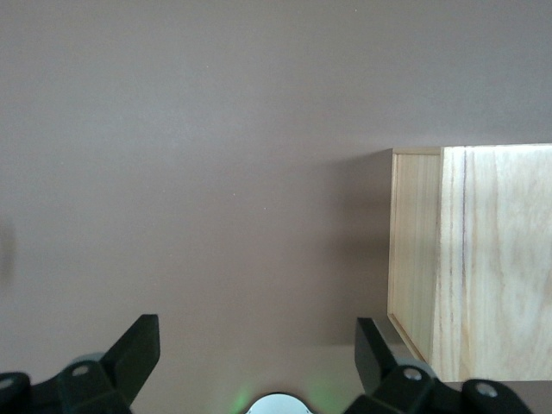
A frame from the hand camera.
Tell me the sideways offset of the wooden box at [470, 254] relative to the end effector. [metres] A rough figure will do.
=> 0.27 right
